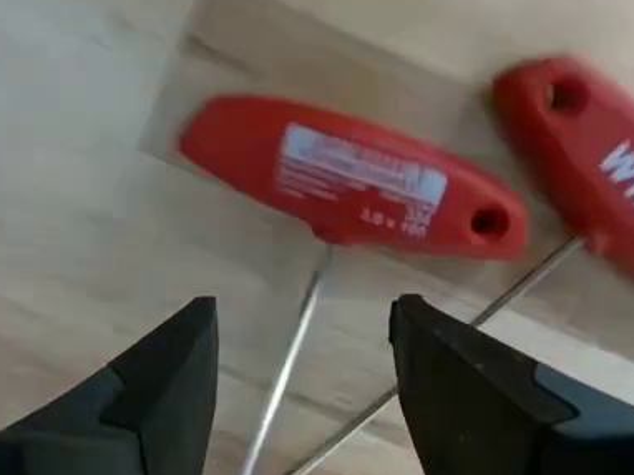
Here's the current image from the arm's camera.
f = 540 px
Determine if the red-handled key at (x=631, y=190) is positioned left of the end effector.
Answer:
nope
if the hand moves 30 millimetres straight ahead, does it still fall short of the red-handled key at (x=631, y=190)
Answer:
nope
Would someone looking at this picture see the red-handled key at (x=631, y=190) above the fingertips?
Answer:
yep
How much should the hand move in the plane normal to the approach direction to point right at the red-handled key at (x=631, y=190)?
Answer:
71 millimetres right and 22 millimetres up
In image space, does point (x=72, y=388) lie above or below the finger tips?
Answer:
below
